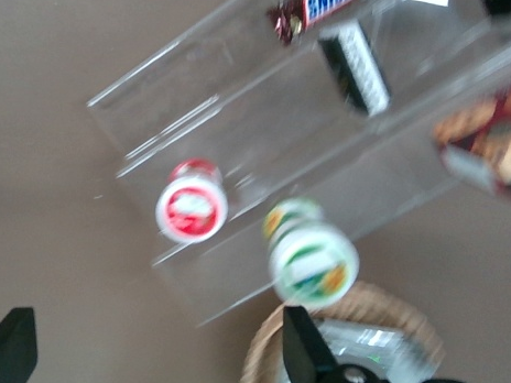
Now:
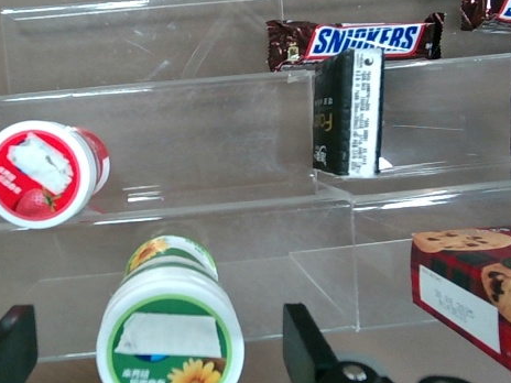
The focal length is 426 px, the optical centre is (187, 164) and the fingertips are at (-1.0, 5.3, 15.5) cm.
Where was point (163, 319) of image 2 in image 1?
[305, 260]
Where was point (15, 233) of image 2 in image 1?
[194, 244]
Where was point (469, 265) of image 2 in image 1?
[465, 147]
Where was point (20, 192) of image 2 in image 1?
[189, 224]
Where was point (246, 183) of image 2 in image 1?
[308, 137]
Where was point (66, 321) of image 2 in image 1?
[245, 277]
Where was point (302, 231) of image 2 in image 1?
[360, 160]
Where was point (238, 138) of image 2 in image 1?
[289, 113]
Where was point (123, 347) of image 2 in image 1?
[293, 280]
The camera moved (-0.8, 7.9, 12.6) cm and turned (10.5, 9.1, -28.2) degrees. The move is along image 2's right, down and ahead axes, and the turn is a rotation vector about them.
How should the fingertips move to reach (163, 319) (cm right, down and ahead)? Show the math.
Same point in image 1: (305, 260)
Lens distortion: small
Without the rotation = (305, 260) rotated by (-10.5, -9.1, 28.2) degrees = (162, 372)
Shift in y = 372 - 319 = 53 px
Pixels from centre = 372 - 164 = 208 px
Depth = (focal length * move down - pixels from centre * move ahead) / shift = (426 * 7.9 - 208 * 12.6) / 53 = (3365.4 - 2620.8) / 53 = 744.6 / 53 = 14.0 cm
Right of the camera = (x - centre x) * depth / focal length = (163 - 187) * 14.0 / 426 = -0.8 cm
Down from the camera = (y - centre y) * depth / focal length = (319 - 164) * 14.0 / 426 = 5.1 cm
Offset = (right, down, depth) - fingertips = (-0.8, 5.1, 14.0) - (-1.0, 5.3, 15.5) = (0.2, -0.2, -1.5) cm
Is that point where the fingertips would close? yes
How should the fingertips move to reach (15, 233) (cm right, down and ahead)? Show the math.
Same point in image 1: (194, 244)
Lens distortion: small
Without the rotation = (194, 244) rotated by (-10.5, -9.1, 28.2) degrees = (66, 304)
Shift in y = 304 - 233 = 71 px
Pixels from centre = 304 - 164 = 140 px
Depth = (focal length * move down - pixels from centre * move ahead) / shift = (426 * 7.9 - 140 * 12.6) / 71 = (3365.4 - 1764) / 71 = 1601.4 / 71 = 22.6 cm
Right of the camera = (x - centre x) * depth / focal length = (15 - 187) * 22.6 / 426 = -9.1 cm
Down from the camera = (y - centre y) * depth / focal length = (233 - 164) * 22.6 / 426 = 3.7 cm
Offset = (right, down, depth) - fingertips = (-9.1, 3.7, 22.6) - (-1.0, 5.3, 15.5) = (-8.1, -1.6, 7.1) cm
Is that point where the fingertips would close? no
